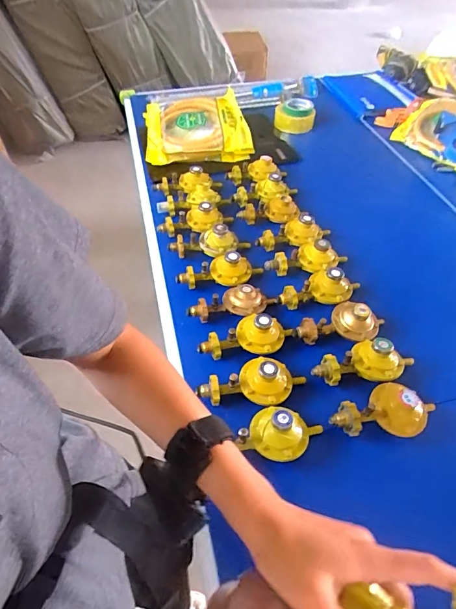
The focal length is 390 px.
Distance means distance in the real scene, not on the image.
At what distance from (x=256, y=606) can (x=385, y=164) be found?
3.721 ft

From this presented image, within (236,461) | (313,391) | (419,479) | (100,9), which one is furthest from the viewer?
(100,9)

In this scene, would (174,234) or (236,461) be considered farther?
(174,234)

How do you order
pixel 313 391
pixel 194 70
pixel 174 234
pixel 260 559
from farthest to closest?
pixel 194 70 > pixel 174 234 > pixel 313 391 > pixel 260 559

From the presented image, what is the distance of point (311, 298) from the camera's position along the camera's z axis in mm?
765

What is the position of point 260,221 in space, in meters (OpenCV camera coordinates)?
(0.078, -0.197, 0.933)

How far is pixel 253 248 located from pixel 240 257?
0.102 meters

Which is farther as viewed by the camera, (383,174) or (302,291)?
(383,174)

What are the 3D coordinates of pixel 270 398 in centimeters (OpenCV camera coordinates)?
(6.6, 14.5, 60.8)

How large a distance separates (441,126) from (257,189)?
0.557m

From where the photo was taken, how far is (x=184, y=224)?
0.892m

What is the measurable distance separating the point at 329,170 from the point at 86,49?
1.853 m

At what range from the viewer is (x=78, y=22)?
6.908 ft

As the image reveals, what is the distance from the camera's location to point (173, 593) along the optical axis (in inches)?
21.17

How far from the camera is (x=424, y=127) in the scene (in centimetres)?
109.8

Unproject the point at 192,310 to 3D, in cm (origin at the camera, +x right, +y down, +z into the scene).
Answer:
(-6.6, 1.0, 72.9)

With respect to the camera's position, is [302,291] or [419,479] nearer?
[419,479]

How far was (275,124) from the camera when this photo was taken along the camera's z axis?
127.7 cm

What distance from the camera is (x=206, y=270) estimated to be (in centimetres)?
78.7

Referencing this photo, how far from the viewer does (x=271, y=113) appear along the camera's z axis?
4.249ft

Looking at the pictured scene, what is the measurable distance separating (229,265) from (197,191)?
0.883 feet

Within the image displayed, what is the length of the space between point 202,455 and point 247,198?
764mm

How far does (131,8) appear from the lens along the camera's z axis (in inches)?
79.31
